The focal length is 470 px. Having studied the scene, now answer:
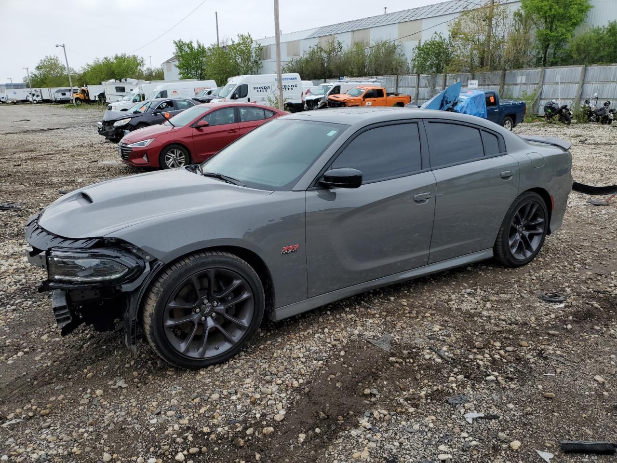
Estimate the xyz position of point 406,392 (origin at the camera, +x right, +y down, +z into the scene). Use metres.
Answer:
(0.61, 1.00, 2.91)

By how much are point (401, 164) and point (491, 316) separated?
1455 mm

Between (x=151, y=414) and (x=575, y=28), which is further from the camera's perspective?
(x=575, y=28)

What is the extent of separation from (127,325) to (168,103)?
15486 mm

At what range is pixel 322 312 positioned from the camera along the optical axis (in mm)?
3896

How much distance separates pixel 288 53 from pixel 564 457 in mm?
63115

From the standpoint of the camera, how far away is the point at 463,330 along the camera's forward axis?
3.64 metres

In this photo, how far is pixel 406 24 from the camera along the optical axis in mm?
45969

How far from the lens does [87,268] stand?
2.71m

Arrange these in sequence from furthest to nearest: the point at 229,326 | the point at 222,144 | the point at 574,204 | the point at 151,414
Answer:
the point at 222,144 → the point at 574,204 → the point at 229,326 → the point at 151,414

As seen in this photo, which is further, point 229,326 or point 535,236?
point 535,236

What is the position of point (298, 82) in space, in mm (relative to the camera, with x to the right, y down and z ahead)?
(-574, -8268, 25953)

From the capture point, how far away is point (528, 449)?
2.45 meters

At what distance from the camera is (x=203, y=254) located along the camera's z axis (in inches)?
116

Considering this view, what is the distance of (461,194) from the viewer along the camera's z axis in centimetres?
405

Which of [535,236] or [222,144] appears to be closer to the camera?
[535,236]

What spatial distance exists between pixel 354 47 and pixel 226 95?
31028 millimetres

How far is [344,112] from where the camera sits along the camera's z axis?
161 inches

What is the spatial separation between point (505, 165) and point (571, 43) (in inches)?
1377

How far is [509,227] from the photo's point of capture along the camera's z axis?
14.9ft

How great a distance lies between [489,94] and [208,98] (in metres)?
13.2

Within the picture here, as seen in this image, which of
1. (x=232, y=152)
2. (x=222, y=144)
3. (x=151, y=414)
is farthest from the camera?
(x=222, y=144)

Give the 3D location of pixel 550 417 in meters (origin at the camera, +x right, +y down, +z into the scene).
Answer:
(1.39, 1.07, 2.68)
